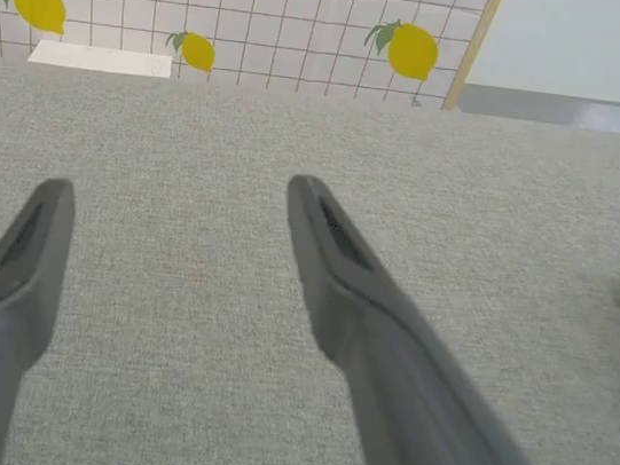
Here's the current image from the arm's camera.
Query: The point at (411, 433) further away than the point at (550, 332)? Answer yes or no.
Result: no
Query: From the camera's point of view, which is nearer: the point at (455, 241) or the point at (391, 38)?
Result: The point at (455, 241) is nearer the lens.
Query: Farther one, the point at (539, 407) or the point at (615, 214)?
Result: The point at (615, 214), by depth.
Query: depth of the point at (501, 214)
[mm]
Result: Close to 333 millimeters.
